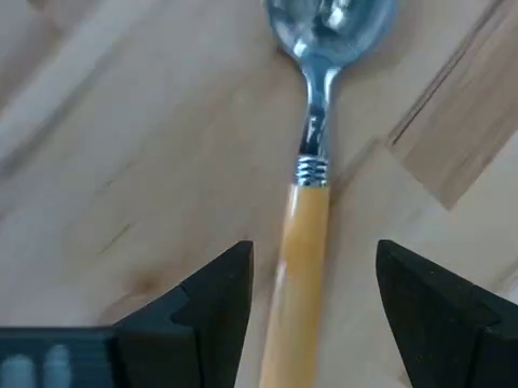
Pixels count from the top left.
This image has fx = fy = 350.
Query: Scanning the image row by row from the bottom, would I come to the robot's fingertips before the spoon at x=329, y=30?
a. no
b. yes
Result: b.
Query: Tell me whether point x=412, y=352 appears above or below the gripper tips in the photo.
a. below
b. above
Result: a.
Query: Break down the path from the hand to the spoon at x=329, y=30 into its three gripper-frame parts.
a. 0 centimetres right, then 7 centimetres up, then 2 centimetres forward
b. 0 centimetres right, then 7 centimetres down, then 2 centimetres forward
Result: a.
